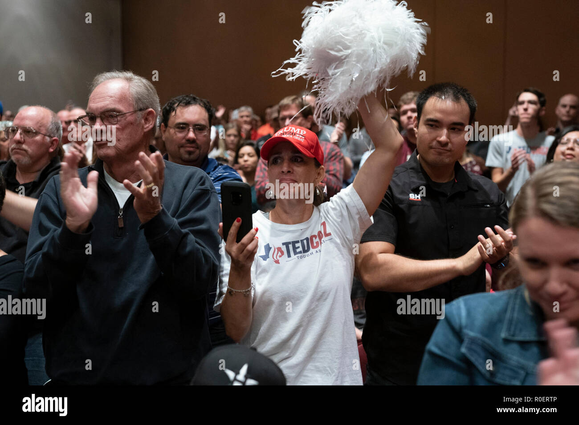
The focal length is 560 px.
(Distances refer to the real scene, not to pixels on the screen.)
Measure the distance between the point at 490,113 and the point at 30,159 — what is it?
5.61 meters

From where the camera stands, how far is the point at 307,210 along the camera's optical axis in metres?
1.82

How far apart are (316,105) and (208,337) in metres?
0.80

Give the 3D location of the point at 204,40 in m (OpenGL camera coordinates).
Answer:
(-1.22, 2.47, -8.02)

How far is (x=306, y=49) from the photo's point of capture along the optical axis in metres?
1.71

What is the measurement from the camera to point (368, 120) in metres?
1.72

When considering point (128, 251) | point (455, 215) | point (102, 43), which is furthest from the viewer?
point (102, 43)

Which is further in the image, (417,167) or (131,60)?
(131,60)

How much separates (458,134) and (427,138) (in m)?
0.11

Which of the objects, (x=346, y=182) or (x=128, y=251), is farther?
(x=346, y=182)

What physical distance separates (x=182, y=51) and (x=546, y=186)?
7764 mm

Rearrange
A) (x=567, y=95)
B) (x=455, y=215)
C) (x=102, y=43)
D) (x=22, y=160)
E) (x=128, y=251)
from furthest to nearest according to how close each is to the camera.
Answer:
(x=102, y=43), (x=567, y=95), (x=22, y=160), (x=455, y=215), (x=128, y=251)

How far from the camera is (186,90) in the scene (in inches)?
320

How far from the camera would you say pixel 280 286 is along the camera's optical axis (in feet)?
5.52

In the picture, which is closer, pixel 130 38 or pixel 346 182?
pixel 346 182

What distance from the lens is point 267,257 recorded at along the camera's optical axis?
172 centimetres

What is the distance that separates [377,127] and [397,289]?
535 millimetres

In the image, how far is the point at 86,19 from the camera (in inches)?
292

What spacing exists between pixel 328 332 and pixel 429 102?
966mm

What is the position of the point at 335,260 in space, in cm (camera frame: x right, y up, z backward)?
(14, -15, -174)

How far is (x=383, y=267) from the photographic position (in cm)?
182

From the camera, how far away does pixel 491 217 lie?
202cm

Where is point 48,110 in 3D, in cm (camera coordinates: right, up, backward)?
(-120, 51, -279)
